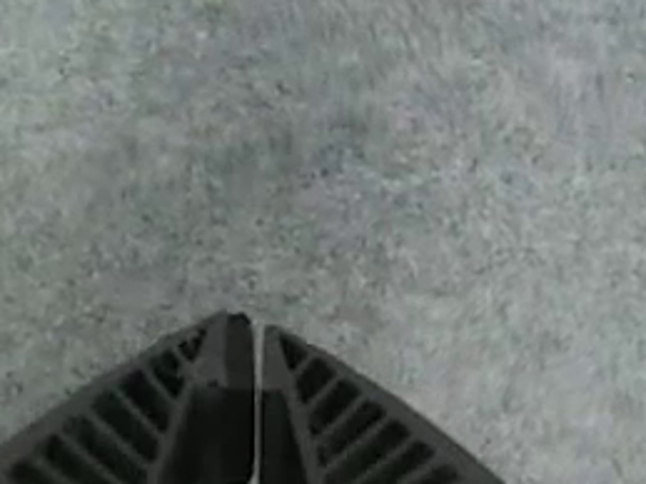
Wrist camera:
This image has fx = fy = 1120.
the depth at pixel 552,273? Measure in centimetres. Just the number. 42.9
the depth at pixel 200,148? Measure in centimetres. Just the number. 39.1
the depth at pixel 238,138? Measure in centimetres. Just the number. 39.7
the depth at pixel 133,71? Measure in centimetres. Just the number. 38.9
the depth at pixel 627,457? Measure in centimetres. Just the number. 42.0
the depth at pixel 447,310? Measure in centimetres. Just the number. 40.9
